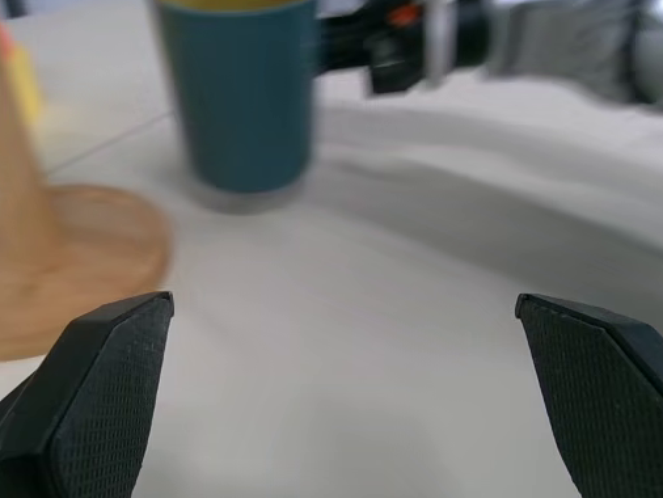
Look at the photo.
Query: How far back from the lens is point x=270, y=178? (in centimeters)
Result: 29 centimeters.
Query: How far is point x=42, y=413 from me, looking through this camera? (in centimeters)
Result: 6 centimeters.
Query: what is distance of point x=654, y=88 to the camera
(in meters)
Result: 0.27 meters.
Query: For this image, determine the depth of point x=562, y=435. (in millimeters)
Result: 87 millimeters.
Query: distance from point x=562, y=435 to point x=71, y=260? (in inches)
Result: 9 inches.
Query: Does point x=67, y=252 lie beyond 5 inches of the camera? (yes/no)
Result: Yes.
